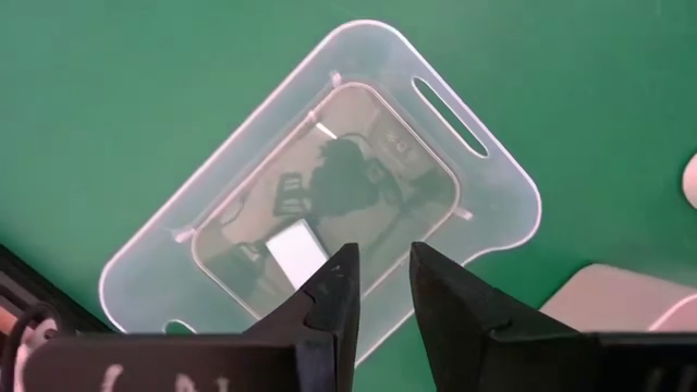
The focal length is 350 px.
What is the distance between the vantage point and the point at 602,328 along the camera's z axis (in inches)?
8.02

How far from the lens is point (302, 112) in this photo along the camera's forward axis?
0.24 metres

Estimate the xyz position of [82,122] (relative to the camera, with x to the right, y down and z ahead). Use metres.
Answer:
(-0.176, -0.051, 0.228)

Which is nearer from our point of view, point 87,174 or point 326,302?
point 326,302

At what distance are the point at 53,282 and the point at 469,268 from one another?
29.3 centimetres

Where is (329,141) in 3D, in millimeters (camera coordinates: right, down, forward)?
(-15, -40, 240)

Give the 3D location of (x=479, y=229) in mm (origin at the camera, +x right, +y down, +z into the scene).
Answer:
(81, 19, 222)

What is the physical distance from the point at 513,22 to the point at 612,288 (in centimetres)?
18.6

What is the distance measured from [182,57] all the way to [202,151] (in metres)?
0.06

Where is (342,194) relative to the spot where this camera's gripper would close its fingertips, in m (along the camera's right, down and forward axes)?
(-0.016, -0.023, 0.136)

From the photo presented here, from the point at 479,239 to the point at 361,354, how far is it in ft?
0.32

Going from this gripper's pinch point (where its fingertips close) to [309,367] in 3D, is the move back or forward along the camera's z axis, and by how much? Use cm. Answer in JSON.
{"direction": "back", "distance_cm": 6.6}

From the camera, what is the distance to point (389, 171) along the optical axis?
246 mm

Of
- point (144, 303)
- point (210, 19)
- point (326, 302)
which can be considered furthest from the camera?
point (210, 19)

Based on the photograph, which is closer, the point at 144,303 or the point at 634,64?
the point at 144,303

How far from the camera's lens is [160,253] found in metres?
0.24

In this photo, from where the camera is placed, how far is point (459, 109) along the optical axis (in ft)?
0.56

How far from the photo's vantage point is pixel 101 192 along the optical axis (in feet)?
0.77

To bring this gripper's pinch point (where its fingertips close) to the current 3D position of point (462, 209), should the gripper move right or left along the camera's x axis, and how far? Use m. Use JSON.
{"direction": "right", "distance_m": 0.070}

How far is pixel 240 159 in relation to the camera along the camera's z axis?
23.6 cm

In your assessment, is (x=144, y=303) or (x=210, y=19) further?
(x=210, y=19)

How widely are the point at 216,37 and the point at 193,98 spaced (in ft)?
0.14

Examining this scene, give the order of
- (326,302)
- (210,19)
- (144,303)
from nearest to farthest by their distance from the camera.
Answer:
(326,302) → (144,303) → (210,19)

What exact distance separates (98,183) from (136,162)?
0.03 m

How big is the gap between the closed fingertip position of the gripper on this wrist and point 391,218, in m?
0.14

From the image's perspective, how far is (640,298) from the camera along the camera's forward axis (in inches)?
7.82

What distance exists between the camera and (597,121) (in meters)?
0.25
